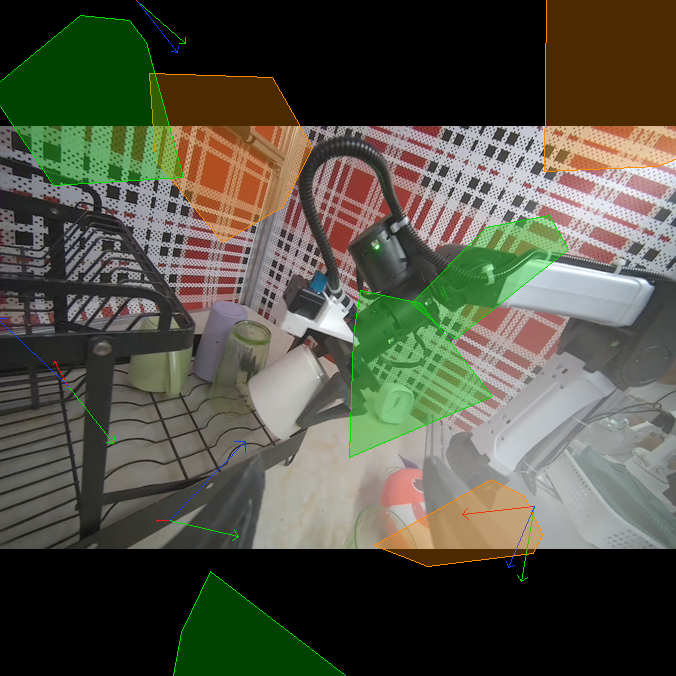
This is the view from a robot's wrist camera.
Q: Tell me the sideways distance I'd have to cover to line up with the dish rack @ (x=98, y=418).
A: Looks like 15.9 centimeters left.
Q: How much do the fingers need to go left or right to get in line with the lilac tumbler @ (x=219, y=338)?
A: Roughly 22.2 centimeters left.
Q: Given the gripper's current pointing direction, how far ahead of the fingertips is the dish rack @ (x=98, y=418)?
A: Around 5.3 centimeters to go.
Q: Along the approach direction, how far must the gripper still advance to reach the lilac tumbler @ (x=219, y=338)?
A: It's 31.9 centimeters.
